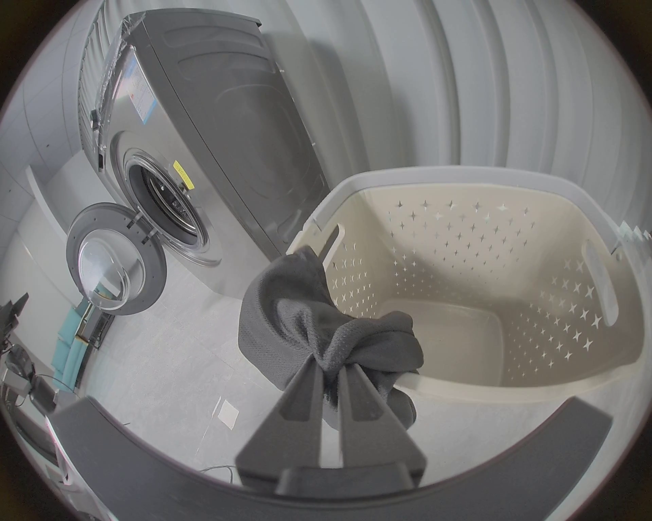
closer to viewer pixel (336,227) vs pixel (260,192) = pixel (336,227)
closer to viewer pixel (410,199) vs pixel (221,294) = pixel (410,199)
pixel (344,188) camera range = 265mm
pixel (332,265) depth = 270mm
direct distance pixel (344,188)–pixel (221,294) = 826mm
